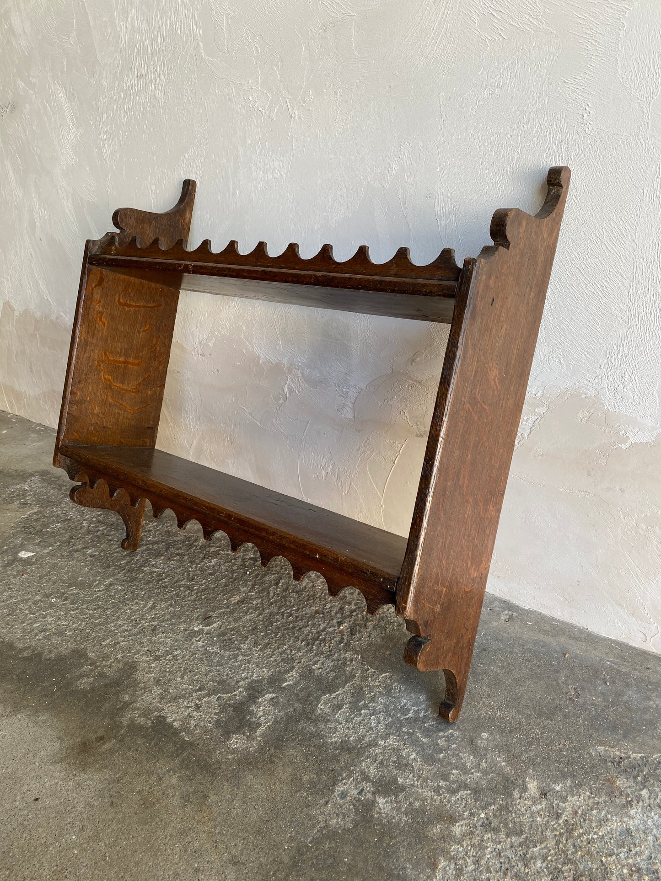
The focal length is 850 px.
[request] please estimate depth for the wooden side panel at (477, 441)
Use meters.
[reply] 0.901 meters
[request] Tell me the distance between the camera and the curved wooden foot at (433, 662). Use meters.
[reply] 0.920 meters
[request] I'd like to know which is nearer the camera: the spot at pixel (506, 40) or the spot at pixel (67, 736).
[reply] The spot at pixel (67, 736)
